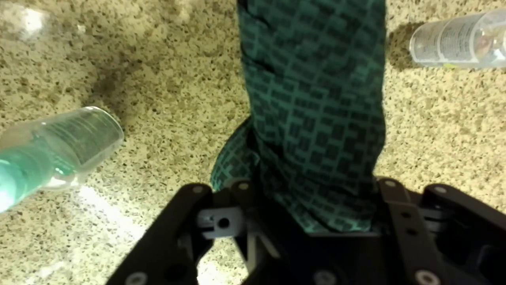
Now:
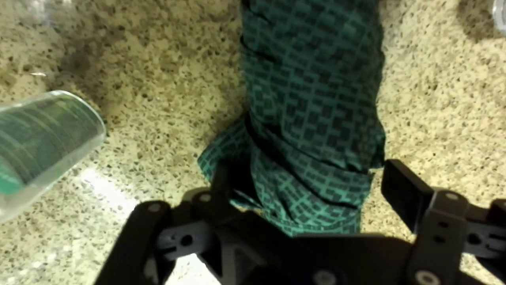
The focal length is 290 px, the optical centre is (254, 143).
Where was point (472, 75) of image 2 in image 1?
[400, 95]
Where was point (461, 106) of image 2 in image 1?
[394, 118]
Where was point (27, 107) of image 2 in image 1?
[76, 116]
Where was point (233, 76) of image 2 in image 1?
[221, 96]
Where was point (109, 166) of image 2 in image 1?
[124, 164]
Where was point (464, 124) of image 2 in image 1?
[398, 132]
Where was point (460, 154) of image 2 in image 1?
[398, 155]
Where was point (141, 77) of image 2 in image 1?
[152, 96]
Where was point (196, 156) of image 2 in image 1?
[192, 156]
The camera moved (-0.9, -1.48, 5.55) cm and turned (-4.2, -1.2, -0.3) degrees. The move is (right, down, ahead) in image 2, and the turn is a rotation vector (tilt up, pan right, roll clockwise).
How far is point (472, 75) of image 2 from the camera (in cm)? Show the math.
Same point in image 1: (400, 95)
Lens distortion: small
Without the rotation = (400, 95) rotated by (4.2, 1.2, 0.3) degrees = (410, 73)
Parallax in x = 410 − 472 = -62 px
Pixels from centre = 410 − 254 = 156 px
Depth = (focal length × move right − pixels from centre × move ahead) ÷ parallax = (290 × (-0.9) − 156 × 5.55) ÷ (-62) = (-261 − 865.8) ÷ (-62) = -1126.8 ÷ (-62) = 18.2 cm
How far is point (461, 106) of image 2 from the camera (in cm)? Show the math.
Same point in image 1: (394, 118)
Lens distortion: small
Without the rotation = (394, 118) rotated by (4.2, 1.2, 0.3) degrees = (403, 97)
Parallax in x = 403 − 461 = -58 px
Pixels from centre = 403 − 254 = 149 px
Depth = (focal length × move right − pixels from centre × move ahead) ÷ parallax = (290 × (-0.9) − 149 × 5.55) ÷ (-58) = (-261 − 826.95) ÷ (-58) = -1087.95 ÷ (-58) = 18.8 cm
